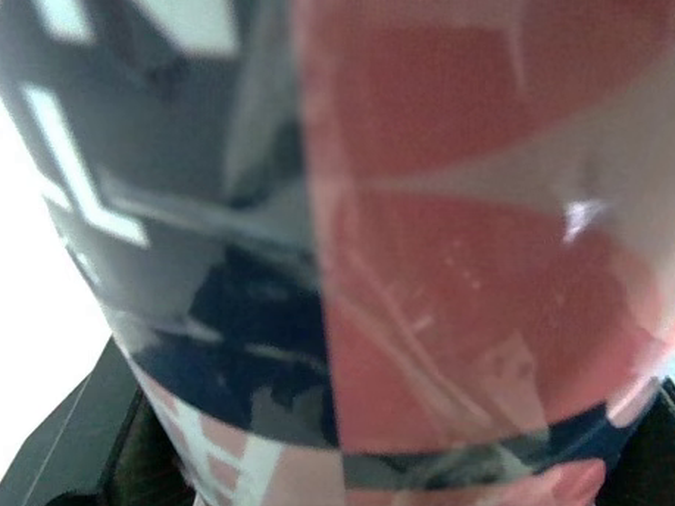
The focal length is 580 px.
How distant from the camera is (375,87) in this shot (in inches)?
1.40

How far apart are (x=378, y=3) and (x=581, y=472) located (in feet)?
0.173

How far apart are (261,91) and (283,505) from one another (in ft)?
0.133

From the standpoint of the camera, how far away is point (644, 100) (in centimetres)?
3.8

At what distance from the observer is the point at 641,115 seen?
0.039 metres

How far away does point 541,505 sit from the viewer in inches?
2.34

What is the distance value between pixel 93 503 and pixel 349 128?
47mm

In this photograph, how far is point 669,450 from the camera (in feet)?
0.207

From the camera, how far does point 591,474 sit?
6.3 centimetres

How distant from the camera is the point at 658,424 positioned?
6.5 centimetres

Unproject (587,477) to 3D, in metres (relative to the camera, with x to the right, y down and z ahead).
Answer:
(0.028, 0.025, 0.062)

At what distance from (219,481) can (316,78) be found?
0.043 meters

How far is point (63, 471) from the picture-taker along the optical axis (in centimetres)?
6.0

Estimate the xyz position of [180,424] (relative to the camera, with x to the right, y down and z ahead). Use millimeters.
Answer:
(-15, 17, 56)

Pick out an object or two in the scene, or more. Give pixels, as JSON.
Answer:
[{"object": "tube", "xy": [431, 272]}]
